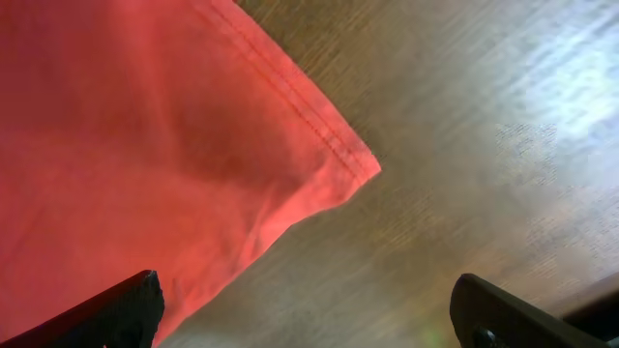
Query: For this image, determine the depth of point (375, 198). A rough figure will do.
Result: 18 cm
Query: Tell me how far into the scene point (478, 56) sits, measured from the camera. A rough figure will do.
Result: 14 cm
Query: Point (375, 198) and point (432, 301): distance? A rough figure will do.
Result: 9 cm
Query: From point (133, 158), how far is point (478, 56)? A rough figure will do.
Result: 19 cm
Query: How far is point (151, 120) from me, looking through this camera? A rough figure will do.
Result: 17 cm
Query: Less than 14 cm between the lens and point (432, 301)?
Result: No
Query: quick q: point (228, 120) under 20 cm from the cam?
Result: Yes
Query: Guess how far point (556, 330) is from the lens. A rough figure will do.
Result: 6 cm
